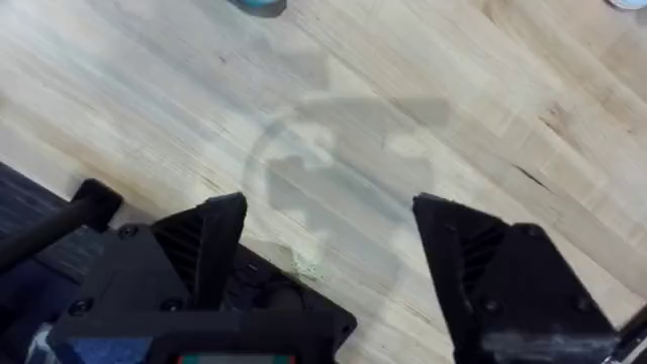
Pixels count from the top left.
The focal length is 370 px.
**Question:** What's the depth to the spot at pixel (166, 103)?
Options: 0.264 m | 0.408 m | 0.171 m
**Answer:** 0.408 m

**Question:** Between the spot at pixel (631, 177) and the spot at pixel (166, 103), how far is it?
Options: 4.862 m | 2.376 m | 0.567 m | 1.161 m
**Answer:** 0.567 m

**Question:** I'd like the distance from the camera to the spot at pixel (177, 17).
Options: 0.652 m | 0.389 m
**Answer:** 0.389 m

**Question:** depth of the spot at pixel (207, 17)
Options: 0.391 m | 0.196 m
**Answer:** 0.391 m

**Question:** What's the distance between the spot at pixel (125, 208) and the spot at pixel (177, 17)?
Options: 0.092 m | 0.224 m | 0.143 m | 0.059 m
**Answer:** 0.224 m

